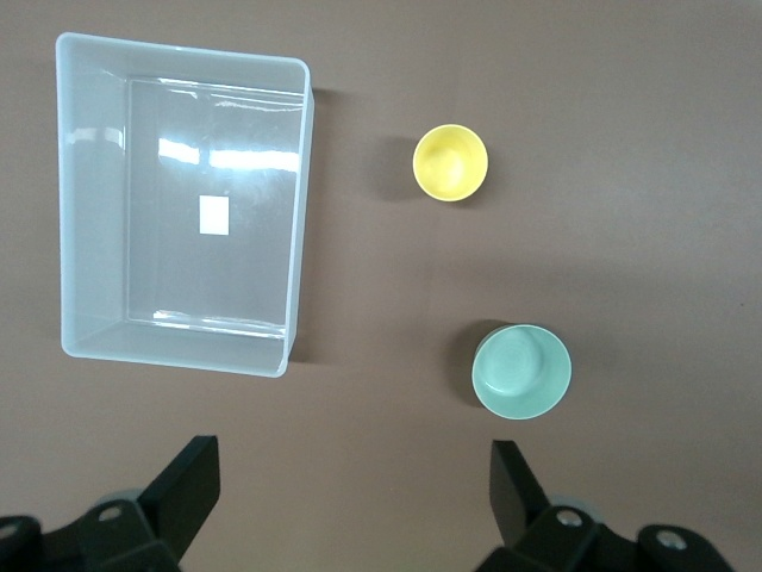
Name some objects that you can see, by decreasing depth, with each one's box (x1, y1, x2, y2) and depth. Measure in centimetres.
- mint green bowl: [473, 324, 572, 419]; 59.8 cm
- clear plastic bin: [56, 33, 314, 377]; 55.1 cm
- yellow bowl: [413, 124, 488, 201]; 54.3 cm

